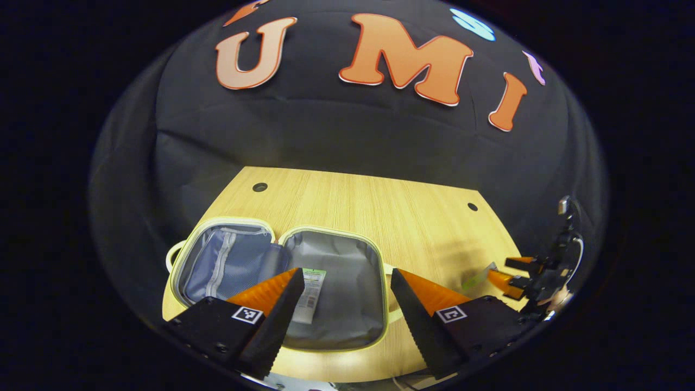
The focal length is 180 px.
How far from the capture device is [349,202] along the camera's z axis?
598 millimetres

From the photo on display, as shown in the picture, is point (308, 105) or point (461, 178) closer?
point (308, 105)

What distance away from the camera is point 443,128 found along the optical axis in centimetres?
50.1

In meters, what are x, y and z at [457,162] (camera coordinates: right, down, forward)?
(0.469, -0.175, 0.617)

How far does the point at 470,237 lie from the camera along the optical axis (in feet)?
1.637

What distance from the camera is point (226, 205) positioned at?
1.658 feet

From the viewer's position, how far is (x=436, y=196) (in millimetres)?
677

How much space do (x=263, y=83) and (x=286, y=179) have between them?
1.416 ft

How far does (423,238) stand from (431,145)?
380 millimetres

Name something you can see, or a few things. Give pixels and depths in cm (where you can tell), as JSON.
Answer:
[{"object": "wooden table", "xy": [380, 201], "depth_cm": 62.0}, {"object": "small pale-yellow suitcase", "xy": [374, 255], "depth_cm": 37.1}, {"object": "blue mesh pocket", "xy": [231, 260]}]

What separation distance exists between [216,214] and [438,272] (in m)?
0.713

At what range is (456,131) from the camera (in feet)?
1.636

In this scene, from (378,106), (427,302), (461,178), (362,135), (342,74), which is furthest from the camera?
(461,178)

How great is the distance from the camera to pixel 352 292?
328 mm

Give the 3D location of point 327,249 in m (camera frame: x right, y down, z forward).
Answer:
(-0.050, 0.145, 0.417)

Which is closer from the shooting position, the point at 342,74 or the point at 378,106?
the point at 342,74

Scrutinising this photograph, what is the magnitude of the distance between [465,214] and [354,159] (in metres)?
0.525

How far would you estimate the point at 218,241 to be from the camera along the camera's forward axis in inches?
13.60
